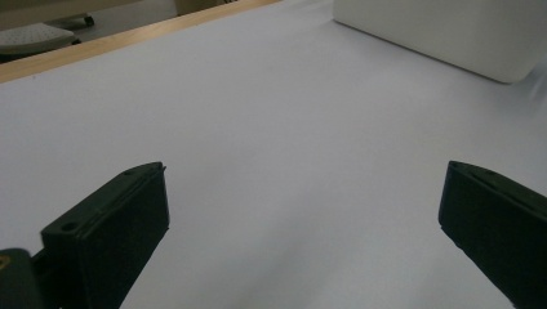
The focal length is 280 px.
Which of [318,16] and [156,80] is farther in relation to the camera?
[318,16]

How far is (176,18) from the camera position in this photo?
1.533 ft

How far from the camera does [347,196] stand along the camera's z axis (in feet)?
0.675

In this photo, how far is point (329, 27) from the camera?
41.8 cm

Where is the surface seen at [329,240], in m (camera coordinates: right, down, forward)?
(0.036, 0.055, 0.181)

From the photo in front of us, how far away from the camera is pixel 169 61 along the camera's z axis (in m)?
0.332

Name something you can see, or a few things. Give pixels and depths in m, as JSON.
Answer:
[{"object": "white wall", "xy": [452, 32], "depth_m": 0.327}]

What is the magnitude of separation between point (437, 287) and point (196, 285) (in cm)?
14.0

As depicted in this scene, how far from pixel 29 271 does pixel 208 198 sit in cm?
15.1

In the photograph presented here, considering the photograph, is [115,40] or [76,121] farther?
[115,40]

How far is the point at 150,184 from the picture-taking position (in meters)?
0.083

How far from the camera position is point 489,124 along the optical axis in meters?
0.272

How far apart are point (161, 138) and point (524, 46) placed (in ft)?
1.226

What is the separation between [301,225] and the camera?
0.188m

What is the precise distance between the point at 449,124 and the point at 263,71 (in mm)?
202

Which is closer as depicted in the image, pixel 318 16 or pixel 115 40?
pixel 115 40

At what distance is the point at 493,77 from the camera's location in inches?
12.75

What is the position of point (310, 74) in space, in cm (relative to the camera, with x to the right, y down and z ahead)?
(4.2, -9.4, 32.4)
